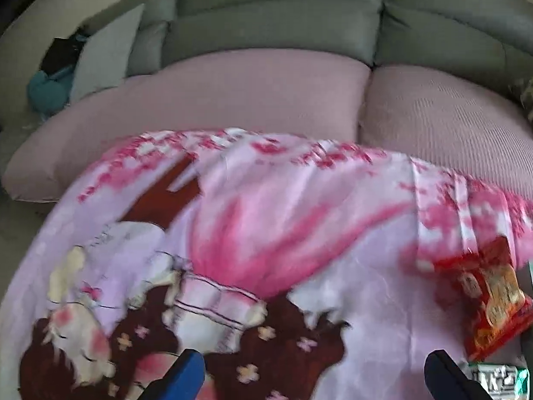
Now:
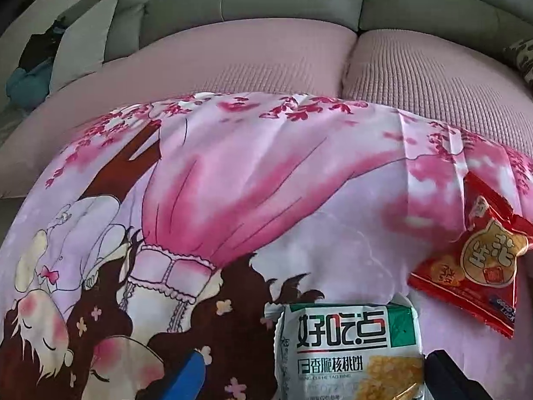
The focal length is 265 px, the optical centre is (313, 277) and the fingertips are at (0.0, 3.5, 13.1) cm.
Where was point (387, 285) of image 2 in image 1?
[401, 320]
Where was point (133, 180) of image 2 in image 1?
[175, 211]
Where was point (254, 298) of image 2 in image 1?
[292, 326]
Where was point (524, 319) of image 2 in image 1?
[513, 346]
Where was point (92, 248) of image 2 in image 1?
[138, 272]
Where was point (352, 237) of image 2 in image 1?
[374, 279]
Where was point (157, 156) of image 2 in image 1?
[196, 190]
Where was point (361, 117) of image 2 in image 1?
[380, 167]
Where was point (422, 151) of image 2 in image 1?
[432, 201]
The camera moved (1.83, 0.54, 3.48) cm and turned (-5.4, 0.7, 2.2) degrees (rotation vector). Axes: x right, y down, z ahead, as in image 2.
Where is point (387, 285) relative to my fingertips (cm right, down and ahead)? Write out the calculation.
In image 1: (401, 320)
Lens distortion: too large to triangulate
Depth ≈ 14.8 cm
Right of the camera ≈ 4.3 cm
Down from the camera ≈ 0.4 cm
Offset = (right, down, depth) - fingertips = (4.3, 0.4, 14.8) - (0.0, 3.5, 13.1) = (4.3, -3.1, 1.7) cm
Between the fingers? no
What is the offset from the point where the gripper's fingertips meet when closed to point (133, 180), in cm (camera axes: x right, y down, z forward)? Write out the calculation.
In image 1: (175, 211)
Lens distortion: too large to triangulate
Depth ≈ 17.1 cm
Right of the camera ≈ -14.9 cm
Down from the camera ≈ -8.1 cm
Offset = (right, down, depth) - fingertips = (-14.9, -8.1, 17.1) - (0.0, 3.5, 13.1) = (-14.9, -11.6, 4.0) cm
Between the fingers? no
